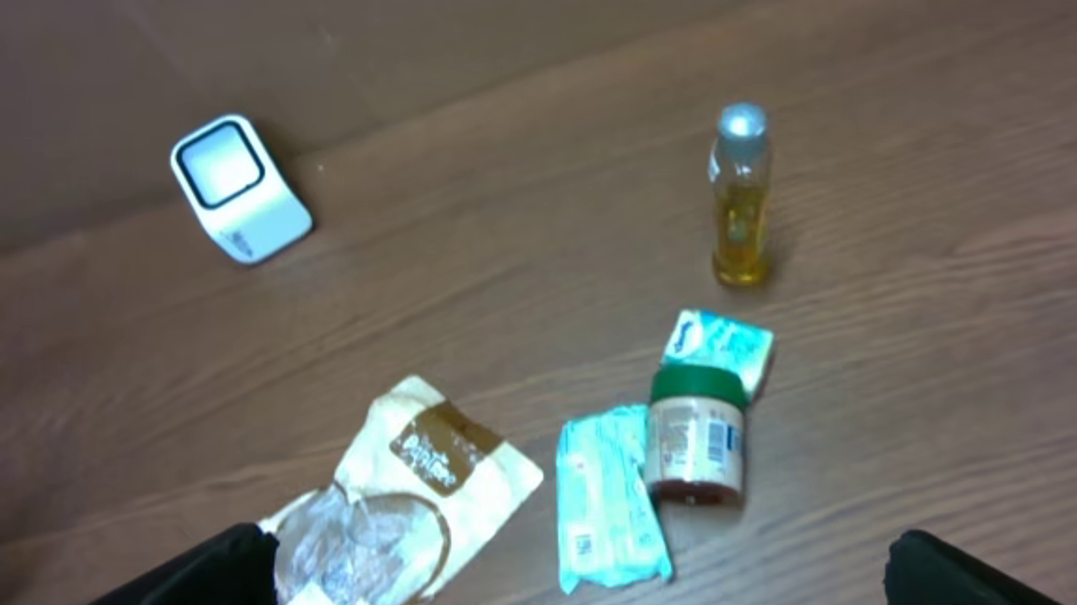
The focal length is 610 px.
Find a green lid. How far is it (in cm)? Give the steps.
Location: (683, 378)
Edges: (653, 382), (742, 388)
Span in pixels = √((742 − 653)² + (388 − 382)²) = 89 px
Actual span ≈ 6.1 cm
Distance from the camera = focal length × actual span / span in pixels = 610 × 6.1 / 89 = 41.8 cm
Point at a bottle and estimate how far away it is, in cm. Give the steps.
Location: (741, 156)
Edges: (715, 194), (767, 194)
Span in pixels = 767 − 715 = 52 px
Actual span ≈ 3.6 cm
Distance from the camera = focal length × actual span / span in pixels = 610 × 3.6 / 52 = 42.2 cm
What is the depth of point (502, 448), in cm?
48.5
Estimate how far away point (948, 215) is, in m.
0.504
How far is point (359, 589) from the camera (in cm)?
44.5
